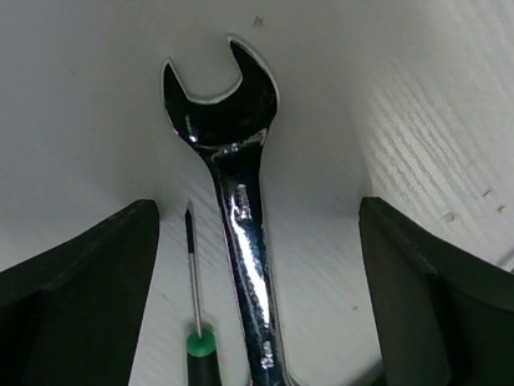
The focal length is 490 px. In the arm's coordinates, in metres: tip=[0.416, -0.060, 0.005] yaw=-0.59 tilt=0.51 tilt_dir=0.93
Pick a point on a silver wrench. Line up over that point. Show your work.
Silver wrench: pixel (244, 247)
Spot straight below the gripper: (256, 207)
Error right in the picture ≈ -0.004 m
Error up in the picture ≈ -0.012 m
Picture right, in the arm's axes = (cos(yaw), sin(yaw)) = (cos(-0.59), sin(-0.59)) = (0.831, -0.556)
Picture up, in the arm's axes = (-sin(yaw), cos(yaw)) = (0.556, 0.831)
Move = error right * picture right + error up * picture up = -0.004 * (0.831, -0.556) + (-0.012) * (0.556, 0.831) = (-0.010, -0.008) m
Target = tip + move = (0.416, -0.060) + (-0.010, -0.008) = (0.406, -0.068) m
Length of the move = sqrt((-0.010)^2 + (-0.008)^2) = 0.013 m
Lined up before the move (within 0.02 m)? 0.013 < 0.02, so yes
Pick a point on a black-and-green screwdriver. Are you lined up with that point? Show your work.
Black-and-green screwdriver: pixel (200, 377)
Spot straight below the gripper: (256, 207)
Error right in the picture ≈ -0.021 m
Error up in the picture ≈ -0.061 m
Picture right, in the arm's axes = (cos(yaw), sin(yaw)) = (cos(-0.59), sin(-0.59)) = (0.831, -0.556)
Picture up, in the arm's axes = (-sin(yaw), cos(yaw)) = (0.556, 0.831)
Move = error right * picture right + error up * picture up = -0.021 * (0.831, -0.556) + (-0.061) * (0.556, 0.831) = (-0.051, -0.039) m
Target = tip + move = (0.416, -0.060) + (-0.051, -0.039) = (0.365, -0.099) m
Length of the move = sqrt((-0.051)^2 + (-0.039)^2) = 0.064 m
Lined up (within 0.02 m)? 0.064 >= 0.02, so no
